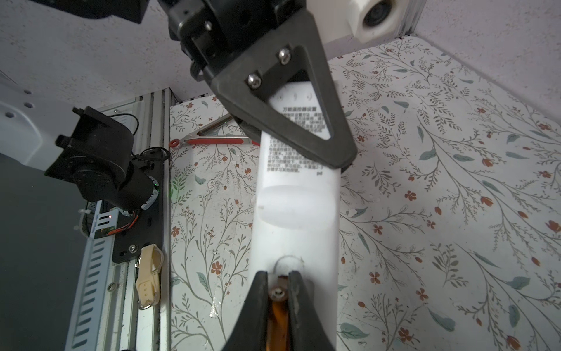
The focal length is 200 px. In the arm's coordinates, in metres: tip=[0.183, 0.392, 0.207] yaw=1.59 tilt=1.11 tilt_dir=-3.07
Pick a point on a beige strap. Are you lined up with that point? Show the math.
Beige strap: at (150, 260)
Where the gripper would land, going straight down: (276, 282)
Error right in the picture: about -0.189 m
Error up in the picture: about 0.054 m
Picture right, in the arm's axes = (cos(yaw), sin(yaw)) = (cos(1.59), sin(1.59)) = (-0.019, 1.000)
Picture up, in the arm's axes = (-sin(yaw), cos(yaw)) = (-1.000, -0.019)
Move = error right * picture right + error up * picture up = -0.189 * (-0.019, 1.000) + 0.054 * (-1.000, -0.019) = (-0.050, -0.190) m
New position = tip + move = (0.183, 0.392) + (-0.050, -0.190) = (0.133, 0.202) m
Length of the move = sqrt((-0.050)^2 + (-0.190)^2) = 0.196 m
Lined up (within 0.02 m)? 0.196 >= 0.02, so no
